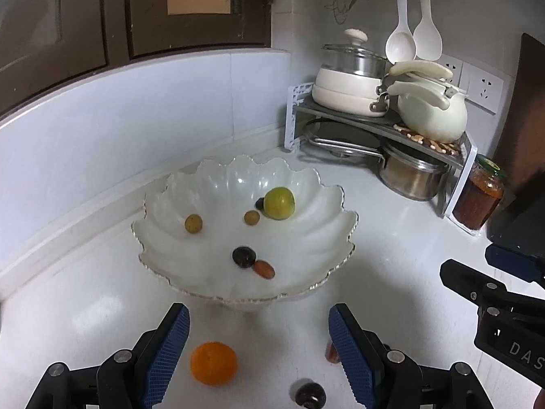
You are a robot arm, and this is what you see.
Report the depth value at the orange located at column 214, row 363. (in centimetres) about 20.4 cm
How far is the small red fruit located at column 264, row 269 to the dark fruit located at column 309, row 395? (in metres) about 0.156 m
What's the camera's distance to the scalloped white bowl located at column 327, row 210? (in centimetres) about 35.0 cm
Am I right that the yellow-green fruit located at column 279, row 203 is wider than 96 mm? no
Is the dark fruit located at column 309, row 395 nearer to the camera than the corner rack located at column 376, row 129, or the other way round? the dark fruit
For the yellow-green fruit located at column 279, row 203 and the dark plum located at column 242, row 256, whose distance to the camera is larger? the yellow-green fruit
